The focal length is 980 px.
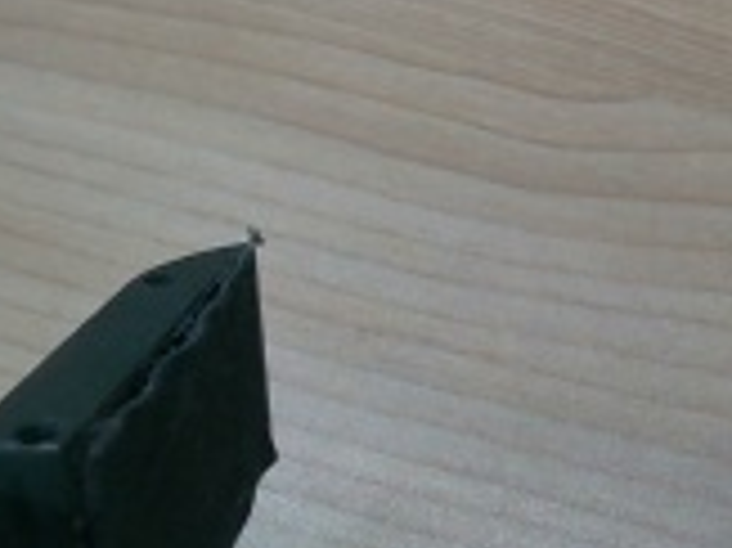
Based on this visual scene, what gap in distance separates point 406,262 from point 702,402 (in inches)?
1.81

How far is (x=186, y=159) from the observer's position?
0.16 meters

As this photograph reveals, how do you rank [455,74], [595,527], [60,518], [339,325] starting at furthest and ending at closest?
[455,74]
[339,325]
[595,527]
[60,518]

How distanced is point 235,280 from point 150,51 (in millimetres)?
92

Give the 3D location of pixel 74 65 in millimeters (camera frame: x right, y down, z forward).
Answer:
(-47, -35, 171)

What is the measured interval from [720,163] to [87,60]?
0.10 m

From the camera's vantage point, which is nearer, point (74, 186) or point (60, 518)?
point (60, 518)

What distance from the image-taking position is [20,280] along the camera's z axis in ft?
0.49

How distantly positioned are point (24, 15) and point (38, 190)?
0.128 feet

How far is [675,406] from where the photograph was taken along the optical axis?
4.90 inches

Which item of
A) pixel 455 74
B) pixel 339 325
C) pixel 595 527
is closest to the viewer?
pixel 595 527

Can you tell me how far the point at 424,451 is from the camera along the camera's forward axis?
12.7 centimetres

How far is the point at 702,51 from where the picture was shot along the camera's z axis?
15.5 centimetres

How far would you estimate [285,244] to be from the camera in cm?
14.7

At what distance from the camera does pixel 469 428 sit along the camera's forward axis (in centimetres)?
12.8

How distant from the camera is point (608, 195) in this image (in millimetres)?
143

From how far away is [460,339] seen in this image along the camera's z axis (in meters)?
0.14

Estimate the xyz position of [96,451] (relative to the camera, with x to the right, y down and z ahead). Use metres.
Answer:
(-0.017, 0.011, 0.068)

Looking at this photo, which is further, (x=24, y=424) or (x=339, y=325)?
(x=339, y=325)

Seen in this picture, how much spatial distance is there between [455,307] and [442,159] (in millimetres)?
26

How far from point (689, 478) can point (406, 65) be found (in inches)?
3.19

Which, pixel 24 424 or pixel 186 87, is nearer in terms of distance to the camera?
pixel 24 424

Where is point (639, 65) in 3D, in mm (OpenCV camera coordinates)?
(45, -34, 155)
